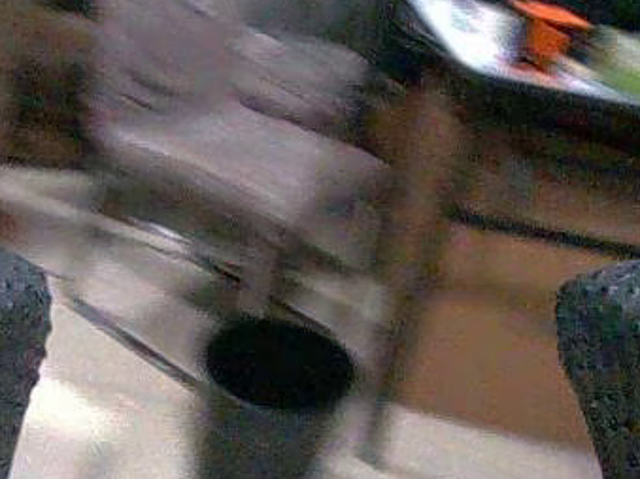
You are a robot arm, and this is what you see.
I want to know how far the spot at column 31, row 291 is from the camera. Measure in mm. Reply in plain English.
The distance between the lens and the spot at column 31, row 291 is 92mm.
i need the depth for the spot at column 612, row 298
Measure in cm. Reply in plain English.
Relative to the camera, the spot at column 612, row 298 sits at a depth of 9.4cm.
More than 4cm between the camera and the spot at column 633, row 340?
yes
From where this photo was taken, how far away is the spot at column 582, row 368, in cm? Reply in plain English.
Measured from the camera, the spot at column 582, row 368 is 9.9cm away.
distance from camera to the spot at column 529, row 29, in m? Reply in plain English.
The range from the camera to the spot at column 529, row 29 is 1.002m.
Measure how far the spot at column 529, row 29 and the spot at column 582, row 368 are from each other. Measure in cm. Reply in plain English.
The vector from the spot at column 529, row 29 to the spot at column 582, row 368 has a length of 97.3cm.
